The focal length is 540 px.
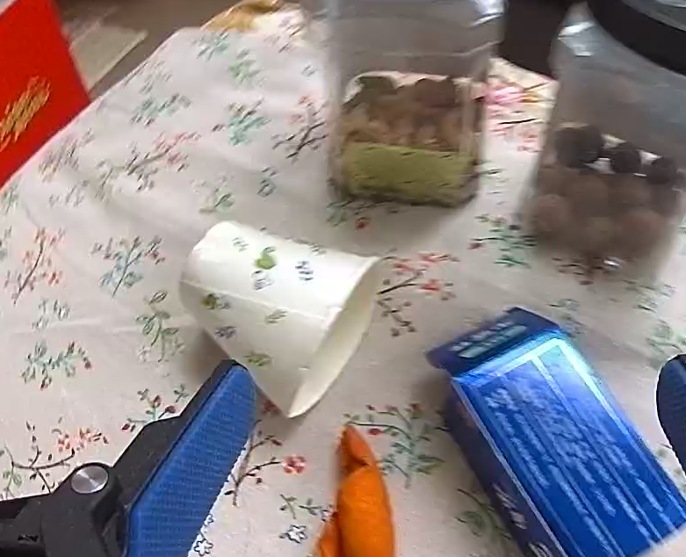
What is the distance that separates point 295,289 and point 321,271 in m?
0.014

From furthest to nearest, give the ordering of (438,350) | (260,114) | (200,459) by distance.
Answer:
(260,114) → (438,350) → (200,459)

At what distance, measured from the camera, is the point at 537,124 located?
34.1cm

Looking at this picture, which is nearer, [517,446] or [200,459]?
[200,459]

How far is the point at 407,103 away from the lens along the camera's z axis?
258 millimetres

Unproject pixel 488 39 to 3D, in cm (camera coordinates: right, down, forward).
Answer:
(6.4, -10.9, 22.4)

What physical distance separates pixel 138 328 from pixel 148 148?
14.3 cm

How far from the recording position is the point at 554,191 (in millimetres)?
272

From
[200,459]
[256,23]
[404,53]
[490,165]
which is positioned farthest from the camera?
[256,23]

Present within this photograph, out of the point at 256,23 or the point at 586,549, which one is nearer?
the point at 586,549

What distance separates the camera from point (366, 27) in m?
0.223

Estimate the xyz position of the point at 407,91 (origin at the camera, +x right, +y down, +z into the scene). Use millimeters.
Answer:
(30, -90, 251)

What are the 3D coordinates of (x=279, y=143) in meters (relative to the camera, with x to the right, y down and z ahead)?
(-0.044, -0.088, 0.354)

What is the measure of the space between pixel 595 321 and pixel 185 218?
24.9 cm

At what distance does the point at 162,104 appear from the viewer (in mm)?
397

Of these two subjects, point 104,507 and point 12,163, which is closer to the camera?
point 104,507

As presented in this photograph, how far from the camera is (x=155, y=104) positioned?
1.306 feet

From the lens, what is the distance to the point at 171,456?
8.8cm

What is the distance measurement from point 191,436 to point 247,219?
242 millimetres

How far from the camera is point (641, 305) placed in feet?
0.858

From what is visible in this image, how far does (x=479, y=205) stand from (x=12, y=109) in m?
0.631

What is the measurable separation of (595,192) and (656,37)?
10.0 centimetres

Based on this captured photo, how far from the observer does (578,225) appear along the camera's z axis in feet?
0.908
